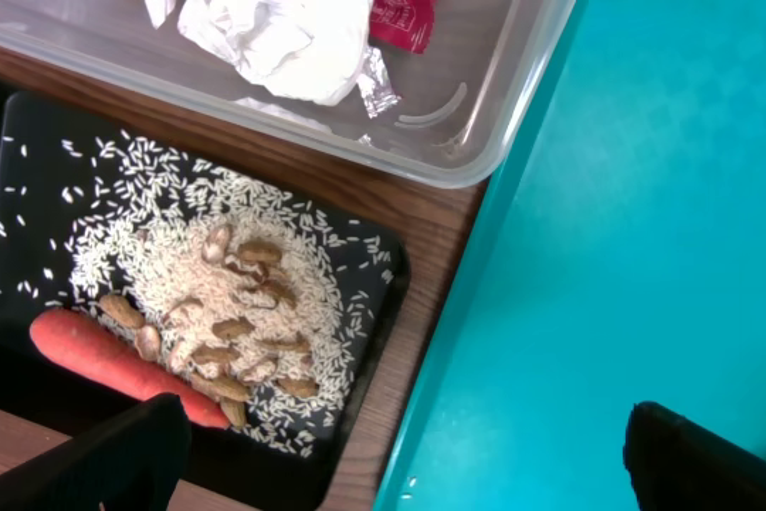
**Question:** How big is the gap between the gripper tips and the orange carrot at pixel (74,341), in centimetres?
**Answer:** 27.4 centimetres.

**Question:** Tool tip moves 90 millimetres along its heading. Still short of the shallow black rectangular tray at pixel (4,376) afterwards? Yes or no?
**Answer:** Yes.

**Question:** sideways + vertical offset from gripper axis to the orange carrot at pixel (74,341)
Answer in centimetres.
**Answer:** Left by 20.4 centimetres / down by 9.6 centimetres.

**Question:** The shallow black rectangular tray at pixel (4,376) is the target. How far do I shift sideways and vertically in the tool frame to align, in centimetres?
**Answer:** Left by 26.2 centimetres / down by 12.8 centimetres.

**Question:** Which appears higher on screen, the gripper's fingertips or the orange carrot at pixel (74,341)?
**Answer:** The orange carrot at pixel (74,341).

